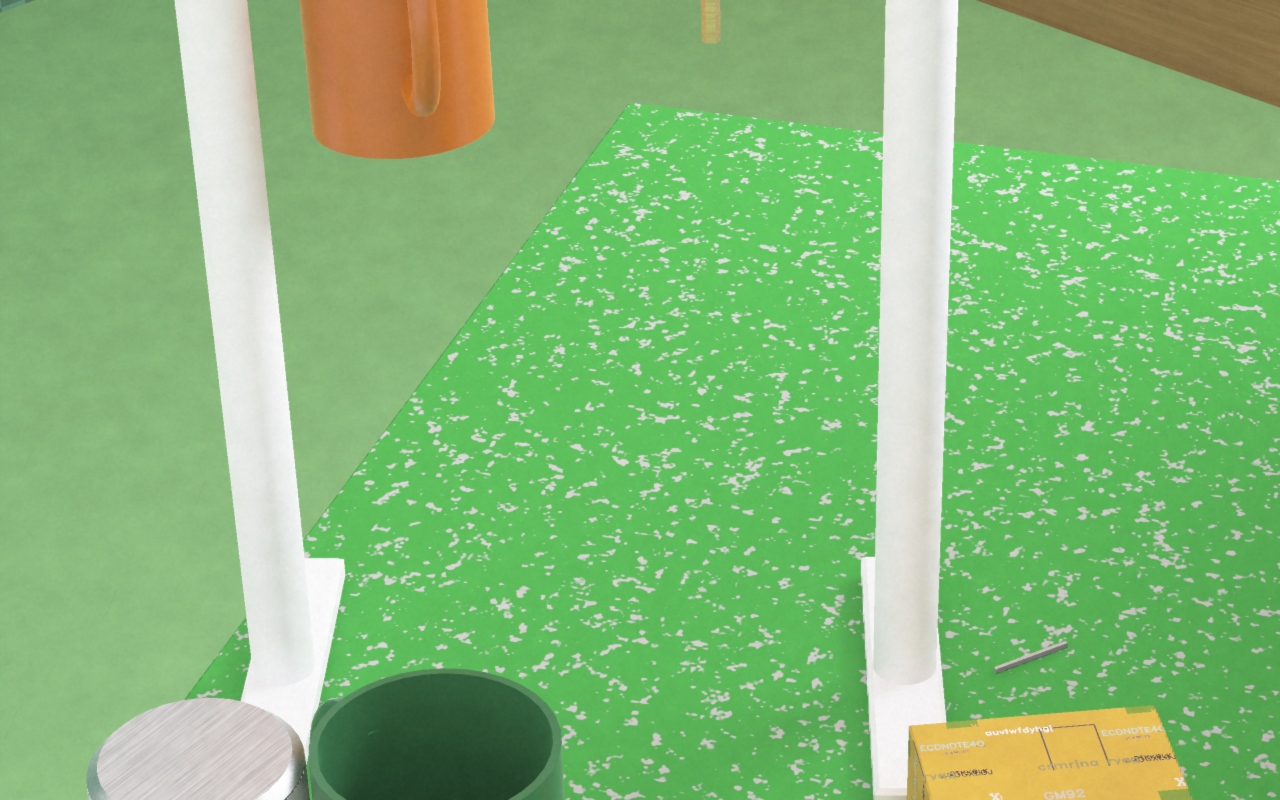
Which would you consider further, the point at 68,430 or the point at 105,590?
the point at 68,430

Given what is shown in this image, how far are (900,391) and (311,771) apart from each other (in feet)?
0.906

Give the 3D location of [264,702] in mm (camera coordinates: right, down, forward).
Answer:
(-151, 122, 1192)

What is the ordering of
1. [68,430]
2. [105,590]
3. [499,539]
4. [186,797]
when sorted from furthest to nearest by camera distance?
[68,430] → [105,590] → [499,539] → [186,797]

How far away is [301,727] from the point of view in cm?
117.7

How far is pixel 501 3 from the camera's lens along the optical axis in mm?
3955

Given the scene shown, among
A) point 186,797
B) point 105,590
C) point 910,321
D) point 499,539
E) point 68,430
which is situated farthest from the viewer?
point 68,430

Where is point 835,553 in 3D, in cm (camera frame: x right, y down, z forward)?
(8.5, 6.7, 129.3)

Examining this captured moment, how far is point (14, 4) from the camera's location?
3983mm

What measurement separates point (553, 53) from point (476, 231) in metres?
0.487

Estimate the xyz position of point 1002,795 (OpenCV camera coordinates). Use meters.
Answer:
(0.131, 0.143, 1.072)

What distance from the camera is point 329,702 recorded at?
3.453 feet

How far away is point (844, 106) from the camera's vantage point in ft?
12.010

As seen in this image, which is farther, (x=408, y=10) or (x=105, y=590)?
(x=105, y=590)

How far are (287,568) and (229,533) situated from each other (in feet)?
5.689

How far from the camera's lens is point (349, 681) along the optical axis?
1.222 meters

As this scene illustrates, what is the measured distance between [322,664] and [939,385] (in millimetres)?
285

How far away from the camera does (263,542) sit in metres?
1.164

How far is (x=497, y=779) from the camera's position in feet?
3.463

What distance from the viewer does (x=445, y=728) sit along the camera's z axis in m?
1.049

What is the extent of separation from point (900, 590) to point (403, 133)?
10.68 inches

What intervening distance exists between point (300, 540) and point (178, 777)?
195 millimetres
